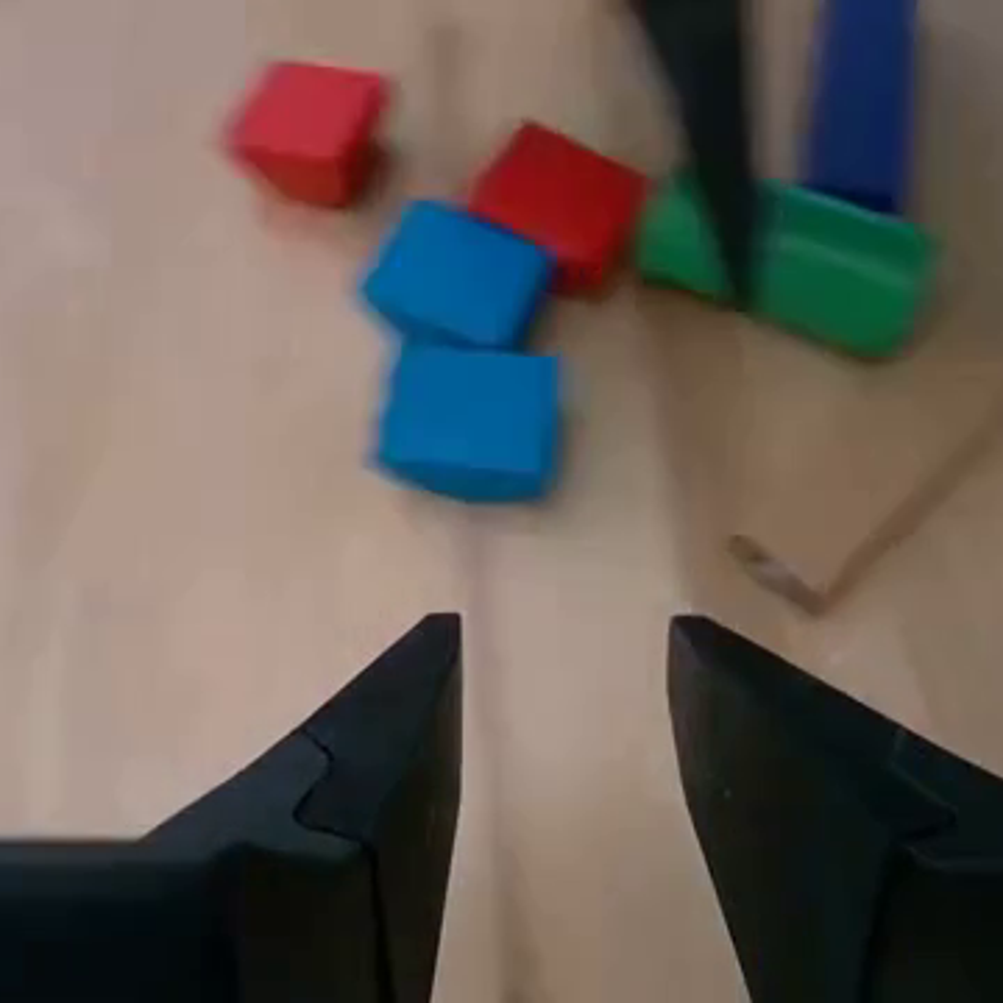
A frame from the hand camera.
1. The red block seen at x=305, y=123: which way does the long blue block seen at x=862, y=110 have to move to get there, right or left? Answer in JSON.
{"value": "left"}
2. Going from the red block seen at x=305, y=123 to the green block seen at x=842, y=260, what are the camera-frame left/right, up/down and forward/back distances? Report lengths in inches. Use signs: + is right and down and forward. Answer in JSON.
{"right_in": 4.9, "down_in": 1.7, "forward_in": -1.1}
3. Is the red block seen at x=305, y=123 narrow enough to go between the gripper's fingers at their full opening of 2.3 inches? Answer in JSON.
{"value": true}
